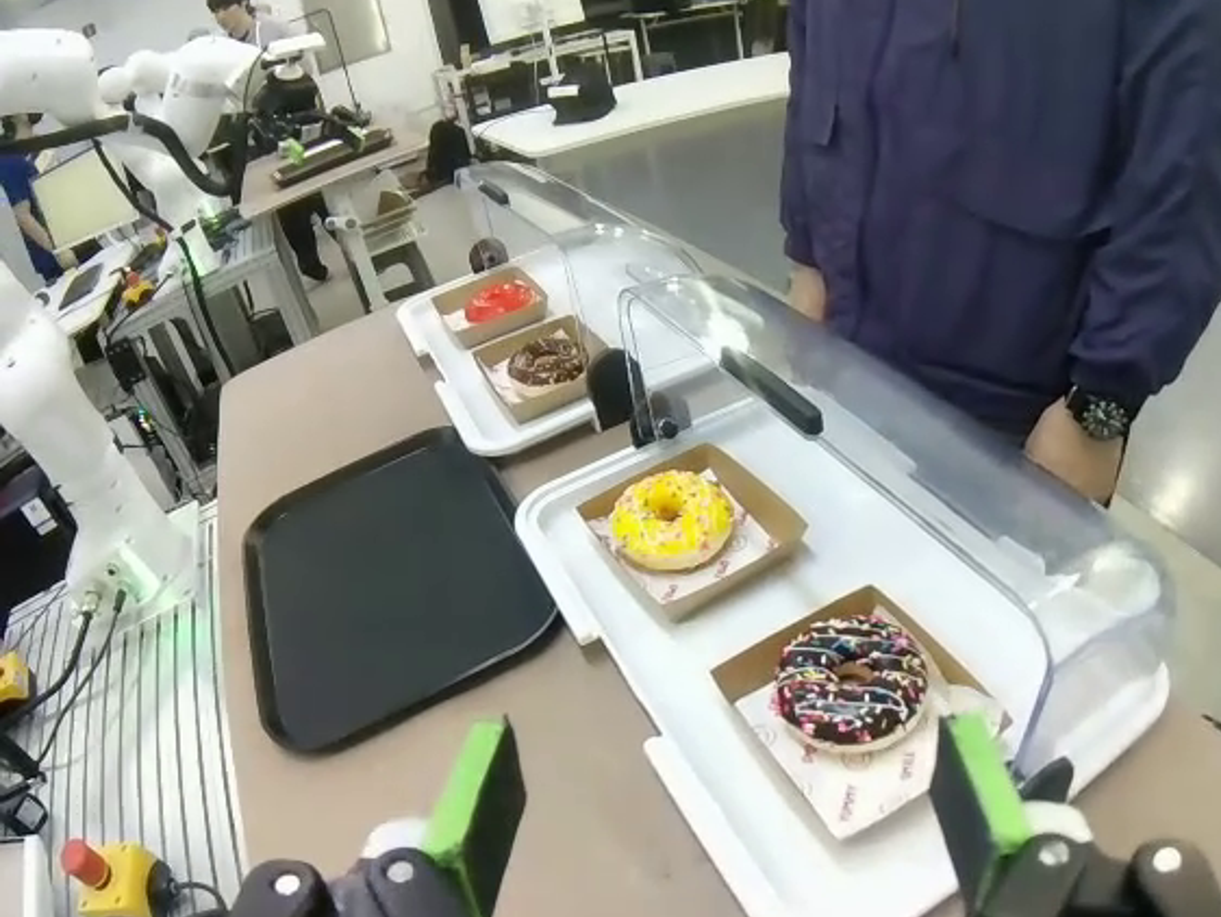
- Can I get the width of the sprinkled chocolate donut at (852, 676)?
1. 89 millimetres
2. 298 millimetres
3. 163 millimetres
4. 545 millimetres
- 1
